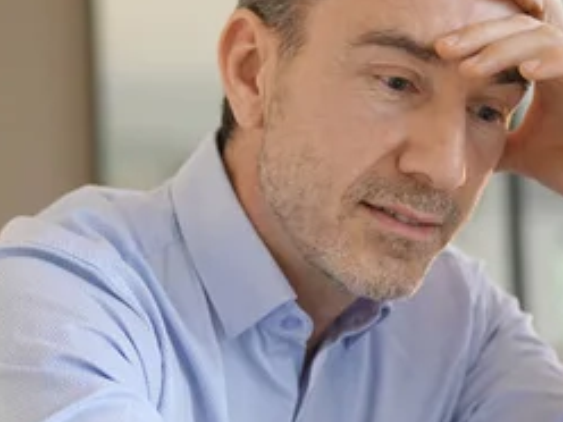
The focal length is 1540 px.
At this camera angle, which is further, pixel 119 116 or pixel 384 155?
pixel 119 116

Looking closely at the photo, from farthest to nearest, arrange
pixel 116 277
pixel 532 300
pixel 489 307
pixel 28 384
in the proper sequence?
1. pixel 532 300
2. pixel 489 307
3. pixel 116 277
4. pixel 28 384

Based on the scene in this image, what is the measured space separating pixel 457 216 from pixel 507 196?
2020 mm

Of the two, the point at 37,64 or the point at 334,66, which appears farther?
the point at 37,64

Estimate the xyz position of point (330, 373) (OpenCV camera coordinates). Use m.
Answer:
(0.04, 0.15, 1.37)

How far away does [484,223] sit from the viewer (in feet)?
11.0

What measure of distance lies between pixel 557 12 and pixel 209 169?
343 millimetres

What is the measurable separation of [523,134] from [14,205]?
205cm

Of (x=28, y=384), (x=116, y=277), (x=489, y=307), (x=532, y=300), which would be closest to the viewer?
(x=28, y=384)

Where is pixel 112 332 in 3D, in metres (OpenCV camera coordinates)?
(-0.12, 0.09, 1.08)

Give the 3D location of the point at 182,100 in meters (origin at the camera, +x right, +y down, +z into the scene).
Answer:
(-0.22, -0.25, 3.44)

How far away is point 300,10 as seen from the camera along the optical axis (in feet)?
4.56

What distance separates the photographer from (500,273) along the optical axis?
3330 millimetres

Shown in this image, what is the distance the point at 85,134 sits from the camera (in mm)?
3480

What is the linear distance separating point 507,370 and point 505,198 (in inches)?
75.1

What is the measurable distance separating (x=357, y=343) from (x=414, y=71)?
0.86 ft

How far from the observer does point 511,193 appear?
334 centimetres

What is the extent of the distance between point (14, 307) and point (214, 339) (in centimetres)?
27

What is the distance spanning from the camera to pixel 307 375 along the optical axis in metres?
1.35

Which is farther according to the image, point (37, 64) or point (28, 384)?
point (37, 64)

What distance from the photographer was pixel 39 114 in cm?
348

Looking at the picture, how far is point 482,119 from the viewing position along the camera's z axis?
1352 millimetres

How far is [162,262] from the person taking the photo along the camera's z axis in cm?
128
